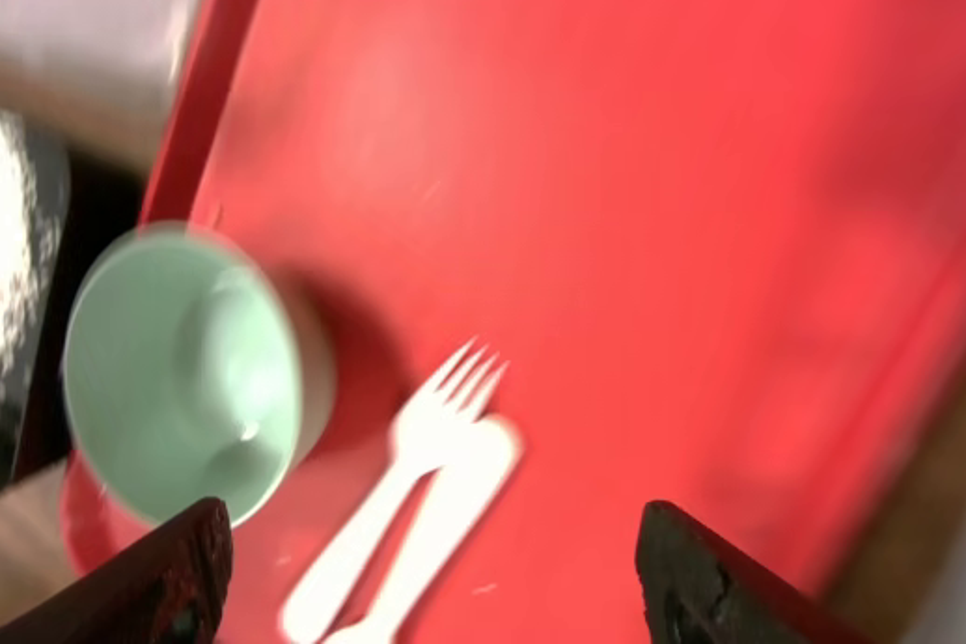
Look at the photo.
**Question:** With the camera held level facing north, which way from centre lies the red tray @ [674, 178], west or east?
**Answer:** East.

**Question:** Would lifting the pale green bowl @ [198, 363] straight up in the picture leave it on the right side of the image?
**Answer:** No.

